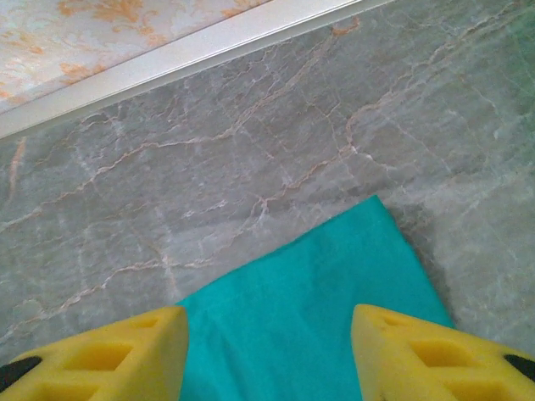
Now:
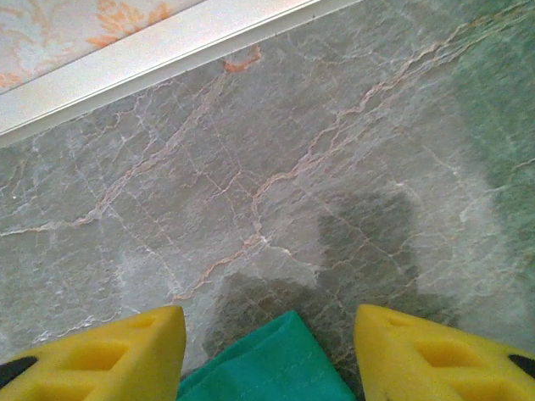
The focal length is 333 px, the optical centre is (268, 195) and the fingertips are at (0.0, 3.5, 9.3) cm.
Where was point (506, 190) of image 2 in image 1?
[528, 116]
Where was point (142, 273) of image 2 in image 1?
[264, 171]
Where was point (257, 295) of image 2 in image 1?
[346, 185]
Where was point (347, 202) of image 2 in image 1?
[414, 124]
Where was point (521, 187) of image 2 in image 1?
out of view
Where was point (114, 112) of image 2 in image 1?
[247, 61]
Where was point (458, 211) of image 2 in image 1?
[492, 130]
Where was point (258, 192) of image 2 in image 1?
[351, 117]
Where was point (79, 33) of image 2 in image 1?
[218, 5]
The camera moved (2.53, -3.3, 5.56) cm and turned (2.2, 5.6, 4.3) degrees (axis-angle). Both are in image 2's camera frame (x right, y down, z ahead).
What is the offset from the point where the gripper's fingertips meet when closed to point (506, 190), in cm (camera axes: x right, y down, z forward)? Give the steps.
Match in image 1: (528, 116)
Lens distortion: small
With the camera's turn undone = (528, 116) rotated by (-2.2, -5.6, -4.3) degrees = (472, 117)
Shift in y = 117 − 190 = -73 px
Pixels from centre = 117 − 195 = -78 px
Depth = (focal length × move down − pixels from centre × move ahead) / shift = (333 × (-3.3) − (-78) × 5.56) / (-73) = (-1098.9 − (-433.68)) / (-73) = -665.22 / (-73) = 9.1 cm
Right of the camera = (x − centre x) × depth / focal length = (506 − 268) × 9.1 / 333 = 6.5 cm
Down from the camera = (y − centre y) × depth / focal length = (190 − 195) × 9.1 / 333 = -0.1 cm
From the fingertips = (right, down, depth) − fingertips = (6.5, -0.1, 9.1) − (0.0, 3.5, 9.3) = (6.5, -3.6, -0.2) cm
Between the fingers? no
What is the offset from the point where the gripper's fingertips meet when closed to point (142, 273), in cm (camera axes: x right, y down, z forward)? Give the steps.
Match in image 1: (264, 171)
Lens distortion: small
With the camera's turn undone = (264, 171) rotated by (-2.2, -5.6, -4.3) degrees = (230, 185)
Shift in x = 230 − 142 = 88 px
Pixels from centre = 230 − 268 = -38 px
Depth = (focal length × move right − pixels from centre × move ahead) / shift = (333 × 2.53 − (-38) × 5.56) / 88 = (842.49 − (-211.28)) / 88 = 1053.77 / 88 = 12.0 cm
Right of the camera = (x − centre x) × depth / focal length = (142 − 268) × 12.0 / 333 = -4.5 cm
Down from the camera = (y − centre y) × depth / focal length = (273 − 195) × 12.0 / 333 = 2.8 cm
From the fingertips = (right, down, depth) − fingertips = (-4.5, 2.8, 12.0) − (0.0, 3.5, 9.3) = (-4.5, -0.7, 2.7) cm
Between the fingers? no
